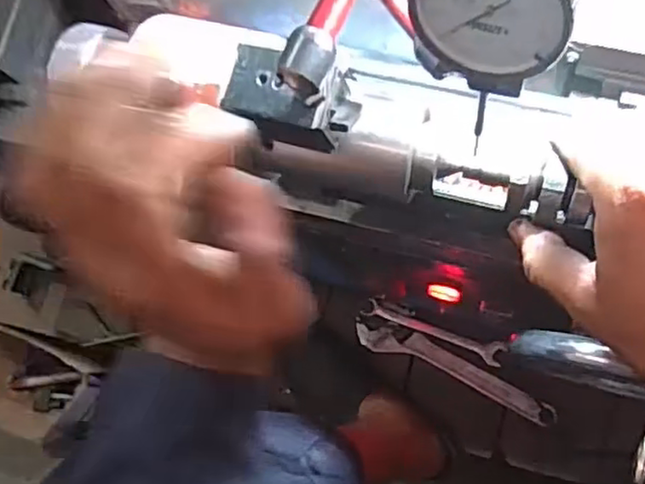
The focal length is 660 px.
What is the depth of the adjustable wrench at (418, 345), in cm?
87.7
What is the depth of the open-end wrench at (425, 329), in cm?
87.6
